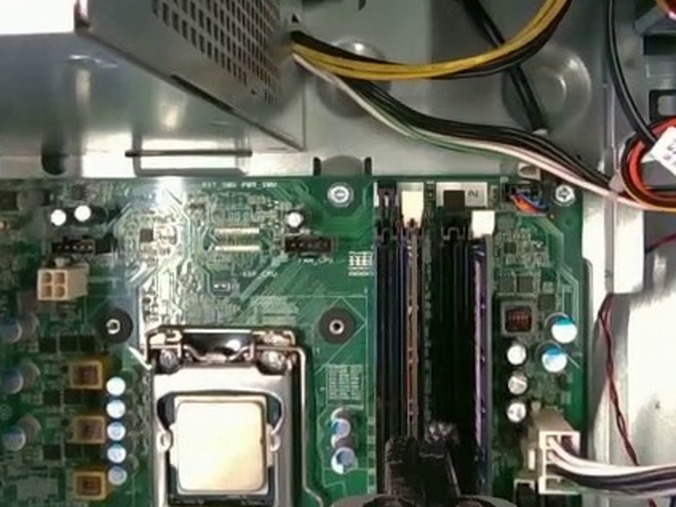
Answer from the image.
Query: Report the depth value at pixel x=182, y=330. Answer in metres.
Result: roughly 0.213 m
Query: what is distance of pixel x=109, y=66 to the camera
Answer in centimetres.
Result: roughly 8.4 cm
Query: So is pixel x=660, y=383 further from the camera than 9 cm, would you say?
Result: yep
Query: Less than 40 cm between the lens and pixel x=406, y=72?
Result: yep
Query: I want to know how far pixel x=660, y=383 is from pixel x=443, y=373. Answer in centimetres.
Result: roughly 8.3 cm
